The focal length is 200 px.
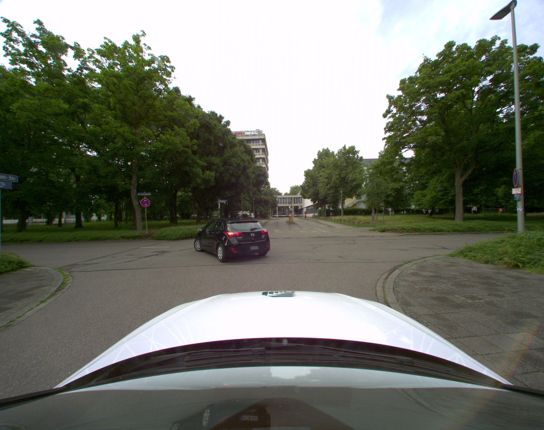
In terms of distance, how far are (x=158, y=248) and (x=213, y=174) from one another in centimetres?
913

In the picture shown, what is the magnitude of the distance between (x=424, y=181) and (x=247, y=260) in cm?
2846

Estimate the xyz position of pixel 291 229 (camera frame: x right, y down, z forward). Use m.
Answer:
(1.51, 1.44, 19.34)

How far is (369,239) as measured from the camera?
1204 centimetres

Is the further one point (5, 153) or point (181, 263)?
point (5, 153)

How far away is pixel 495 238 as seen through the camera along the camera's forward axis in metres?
6.65

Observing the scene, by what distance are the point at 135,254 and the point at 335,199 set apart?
29725 mm

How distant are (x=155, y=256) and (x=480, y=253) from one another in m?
11.2

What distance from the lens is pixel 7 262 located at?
619 cm

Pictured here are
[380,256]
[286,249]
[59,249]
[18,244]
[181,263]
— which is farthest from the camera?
[18,244]

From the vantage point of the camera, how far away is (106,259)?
7.99 metres

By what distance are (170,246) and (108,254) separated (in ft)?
8.55

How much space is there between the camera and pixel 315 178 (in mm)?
41536

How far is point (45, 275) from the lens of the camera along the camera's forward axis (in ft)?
19.1

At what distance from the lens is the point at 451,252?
23.3 ft

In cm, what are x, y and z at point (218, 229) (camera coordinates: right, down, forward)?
(-207, 56, 737)

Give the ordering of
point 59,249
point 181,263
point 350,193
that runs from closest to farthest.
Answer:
point 181,263 → point 59,249 → point 350,193

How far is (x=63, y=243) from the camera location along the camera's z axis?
14114 mm

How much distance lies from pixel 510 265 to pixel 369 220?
66.4 feet

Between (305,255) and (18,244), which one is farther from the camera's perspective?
(18,244)

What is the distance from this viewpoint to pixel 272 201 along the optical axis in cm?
5520

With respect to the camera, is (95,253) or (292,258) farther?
(95,253)

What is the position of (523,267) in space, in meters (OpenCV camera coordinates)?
(6.11, 1.30, 5.02)
